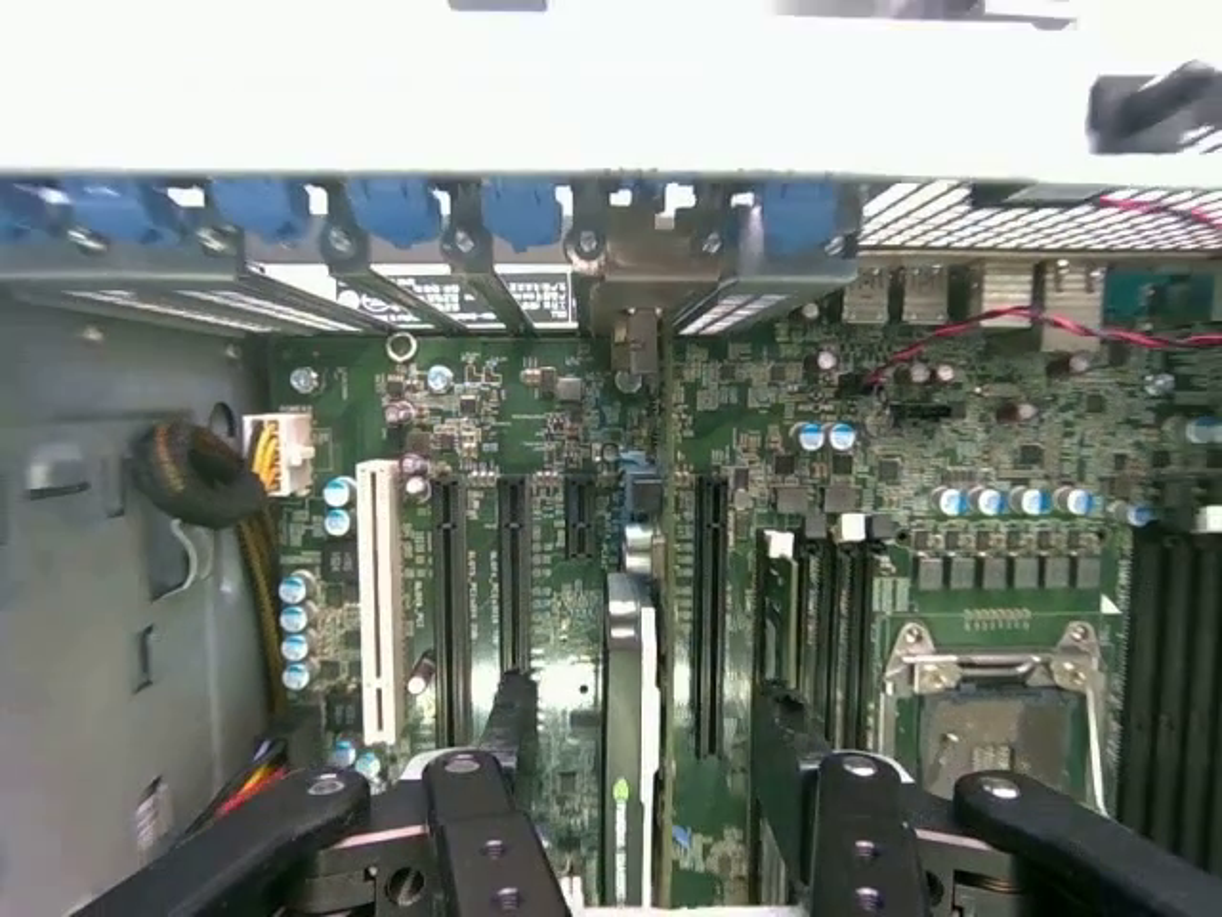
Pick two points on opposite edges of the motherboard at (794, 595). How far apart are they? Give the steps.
Actual size ≈ 27.1 cm
Edge pixels: (285, 629), (1129, 574)
Apparent size = sqrt((1129 - 285)^2 + (629 - 574)^2) = 846 px
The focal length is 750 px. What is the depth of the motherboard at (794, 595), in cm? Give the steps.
Depth = focal length * actual size / apparent size = 750 * 27.1 / 846 = 24.0 cm
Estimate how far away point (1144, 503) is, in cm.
24.2
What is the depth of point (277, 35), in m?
0.081
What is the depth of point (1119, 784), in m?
0.250
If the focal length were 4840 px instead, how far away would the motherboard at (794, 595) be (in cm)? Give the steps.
Depth = focal length * actual size / apparent size = 4840 * 27.1 / 846 = 155.0 cm
